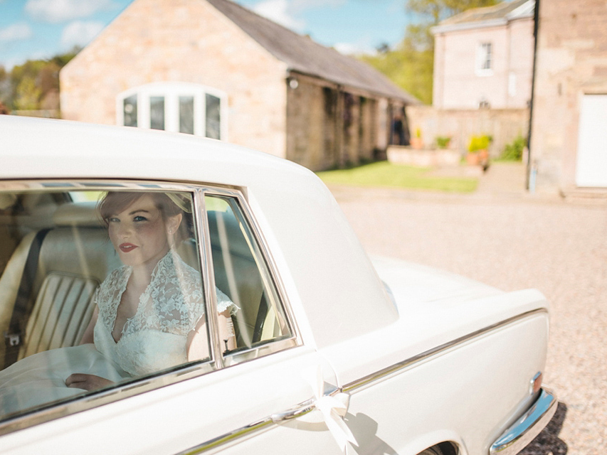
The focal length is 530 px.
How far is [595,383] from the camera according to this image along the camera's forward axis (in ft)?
12.9

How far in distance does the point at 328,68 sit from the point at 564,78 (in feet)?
35.4

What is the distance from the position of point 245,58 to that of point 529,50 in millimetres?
19933

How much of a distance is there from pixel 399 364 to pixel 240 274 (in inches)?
22.8

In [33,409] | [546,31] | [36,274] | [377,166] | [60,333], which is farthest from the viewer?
[377,166]

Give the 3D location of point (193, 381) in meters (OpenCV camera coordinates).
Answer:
(-0.27, 0.38, 1.32)

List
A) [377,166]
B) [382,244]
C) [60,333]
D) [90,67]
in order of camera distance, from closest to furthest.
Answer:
1. [60,333]
2. [382,244]
3. [90,67]
4. [377,166]

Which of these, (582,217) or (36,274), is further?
(582,217)

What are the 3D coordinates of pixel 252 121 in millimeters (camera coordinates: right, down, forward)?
(-1654, -3474, 17409)

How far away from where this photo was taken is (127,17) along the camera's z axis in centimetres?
1804

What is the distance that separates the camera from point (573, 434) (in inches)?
128

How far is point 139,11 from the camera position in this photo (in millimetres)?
17880

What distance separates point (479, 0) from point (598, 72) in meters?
40.6

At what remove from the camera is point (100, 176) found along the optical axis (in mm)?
1267

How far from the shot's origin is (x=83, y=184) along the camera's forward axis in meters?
1.24

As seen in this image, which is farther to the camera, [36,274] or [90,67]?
[90,67]

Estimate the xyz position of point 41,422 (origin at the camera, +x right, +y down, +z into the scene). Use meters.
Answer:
(-0.56, 0.42, 1.13)

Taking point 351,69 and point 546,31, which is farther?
point 351,69

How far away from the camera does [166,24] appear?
58.4 ft

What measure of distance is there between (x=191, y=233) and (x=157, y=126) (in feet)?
59.1

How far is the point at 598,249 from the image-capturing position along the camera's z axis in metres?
8.40

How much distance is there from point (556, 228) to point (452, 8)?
46863 mm

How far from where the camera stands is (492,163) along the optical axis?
83.1 feet
